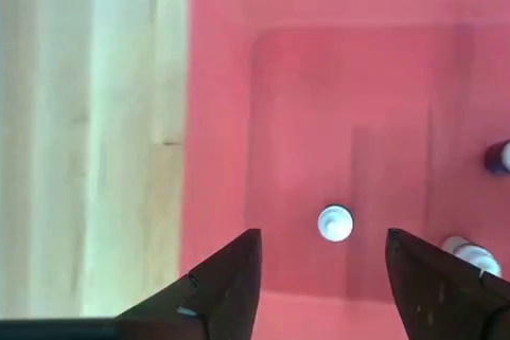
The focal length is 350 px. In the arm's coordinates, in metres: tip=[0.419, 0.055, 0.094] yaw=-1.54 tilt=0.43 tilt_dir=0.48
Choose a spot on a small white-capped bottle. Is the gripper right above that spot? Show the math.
Small white-capped bottle: pixel (334, 224)
Where the gripper would land: (349, 227)
Error right in the image ≈ -0.009 m
Error up in the image ≈ 0.001 m
Image right, in the arm's axes = (cos(yaw), sin(yaw)) = (cos(-1.54), sin(-1.54)) = (0.031, -1.000)
Image up, in the arm's axes = (-sin(yaw), cos(yaw)) = (1.000, 0.031)
Move = error right × image right + error up × image up = -0.009 × (0.031, -1.000) + 0.001 × (1.000, 0.031) = (0.001, 0.009) m
Target = tip + move = (0.419, 0.055) + (0.001, 0.009) = (0.420, 0.064) m
Distance to move = √(0.001² + 0.009²) = 0.009 m
Lined up (within 0.02 m)? 0.009 < 0.02, so yes
